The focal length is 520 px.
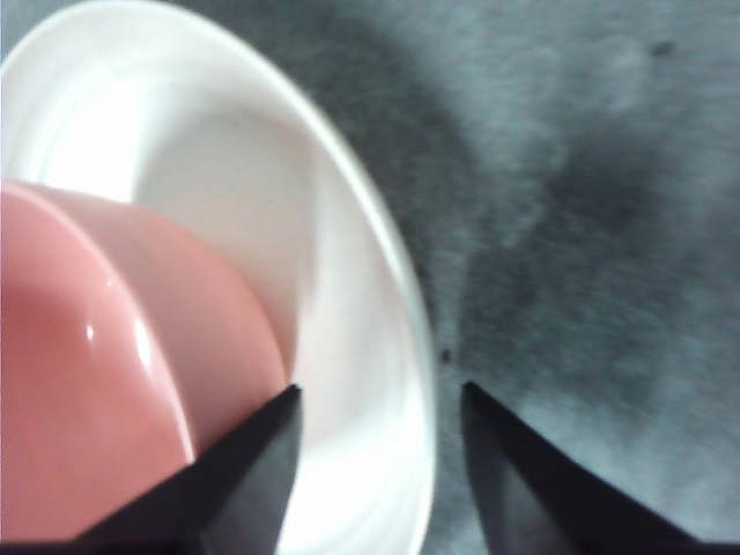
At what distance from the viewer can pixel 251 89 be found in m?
0.14

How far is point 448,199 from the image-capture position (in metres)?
0.13

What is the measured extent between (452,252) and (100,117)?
0.12m

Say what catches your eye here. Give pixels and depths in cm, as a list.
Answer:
- bare worktop (601, 174): 10.9 cm

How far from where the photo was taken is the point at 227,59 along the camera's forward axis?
13.1 centimetres

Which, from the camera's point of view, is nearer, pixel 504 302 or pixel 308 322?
pixel 504 302

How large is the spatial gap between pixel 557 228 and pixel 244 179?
0.09 metres

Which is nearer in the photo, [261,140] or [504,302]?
[504,302]

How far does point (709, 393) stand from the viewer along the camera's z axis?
0.11 metres

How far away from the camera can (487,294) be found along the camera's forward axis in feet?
0.41

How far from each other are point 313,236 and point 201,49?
5.5 centimetres

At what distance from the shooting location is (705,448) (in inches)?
4.30

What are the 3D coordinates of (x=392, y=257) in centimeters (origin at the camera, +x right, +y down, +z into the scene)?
(0.3, -0.4, 12.2)

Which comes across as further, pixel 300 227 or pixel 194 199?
pixel 194 199

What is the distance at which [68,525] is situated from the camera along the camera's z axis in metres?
0.16

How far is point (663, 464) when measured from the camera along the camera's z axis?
11.4cm

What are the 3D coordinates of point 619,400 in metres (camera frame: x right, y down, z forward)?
(0.053, 0.028, 0.116)

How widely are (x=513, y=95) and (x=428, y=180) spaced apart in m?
0.03
